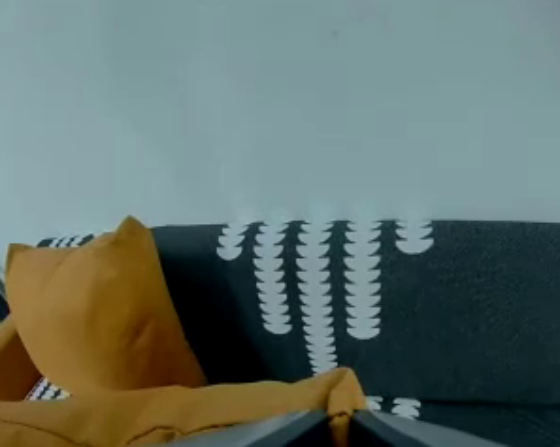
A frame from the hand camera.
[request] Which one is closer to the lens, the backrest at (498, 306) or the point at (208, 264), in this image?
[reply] The backrest at (498, 306).
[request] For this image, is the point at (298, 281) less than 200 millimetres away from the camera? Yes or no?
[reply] No.
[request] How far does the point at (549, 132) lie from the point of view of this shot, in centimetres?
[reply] Approximately 22.8 centimetres.
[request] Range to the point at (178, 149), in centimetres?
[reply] Approximately 43.9 centimetres.
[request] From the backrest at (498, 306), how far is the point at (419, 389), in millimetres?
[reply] Approximately 179 millimetres.
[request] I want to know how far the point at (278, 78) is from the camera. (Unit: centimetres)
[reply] Approximately 33.3 centimetres.
